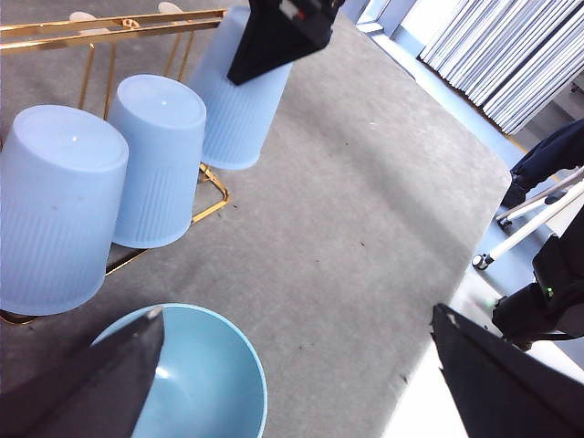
From the fingertips, how far forward (along the gripper axis) is the bowl at (197,374)? In centimetres, please. Digits only. -> 14.8
Could you tell me how far to the left or right the bowl at (197,374) is from the fingers? In centimetres, please. Digits only. Count left as positive. -> 7.7
